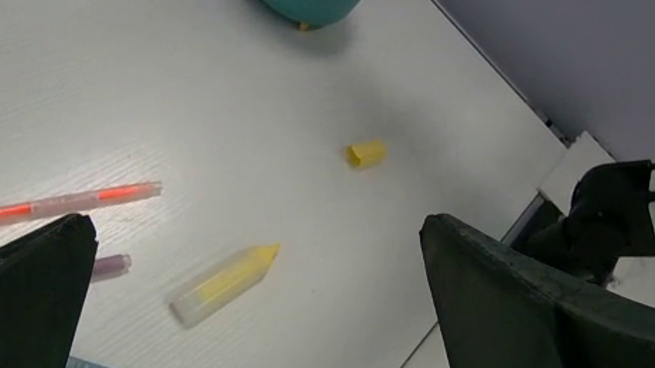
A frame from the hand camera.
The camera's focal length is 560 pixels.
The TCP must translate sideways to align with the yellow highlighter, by 1.3 in to the left.
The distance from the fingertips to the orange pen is 11.3 in.
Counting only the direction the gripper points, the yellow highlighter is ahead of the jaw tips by 4.3 in.
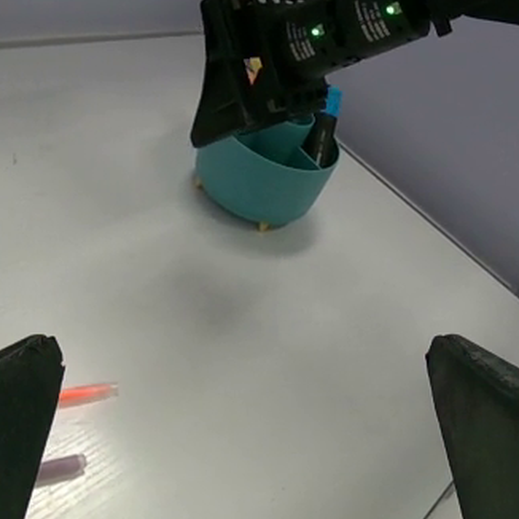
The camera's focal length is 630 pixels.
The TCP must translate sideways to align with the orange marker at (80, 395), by 5.3 in to the left.
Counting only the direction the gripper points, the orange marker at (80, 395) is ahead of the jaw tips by 5.7 in.
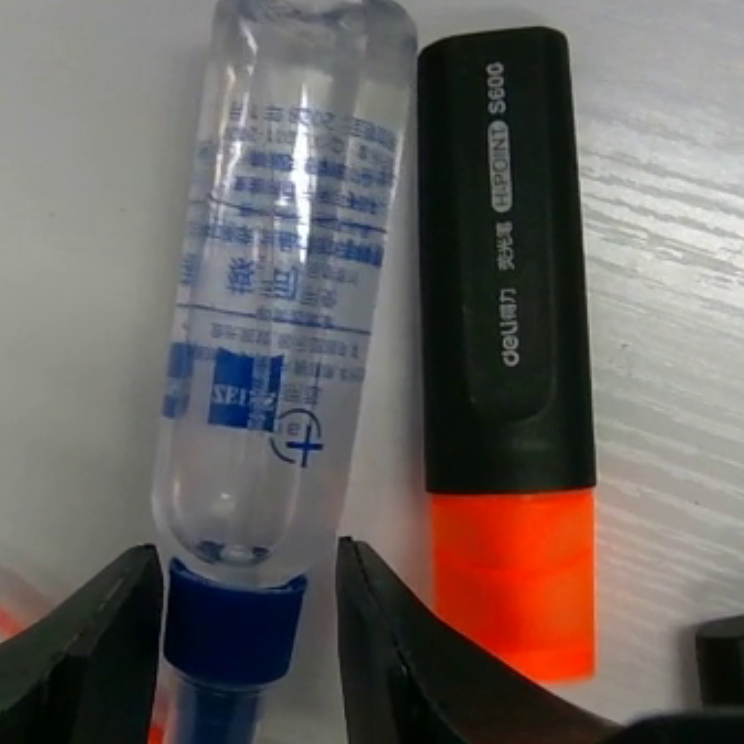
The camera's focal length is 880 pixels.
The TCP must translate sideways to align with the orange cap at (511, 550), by 1.7 in to the right.
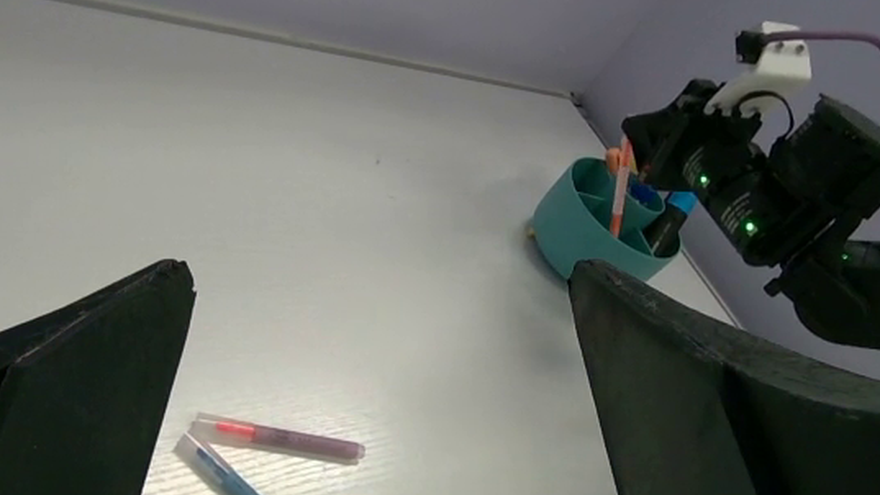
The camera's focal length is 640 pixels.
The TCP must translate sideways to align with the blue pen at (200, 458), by 4.8 in to the left.
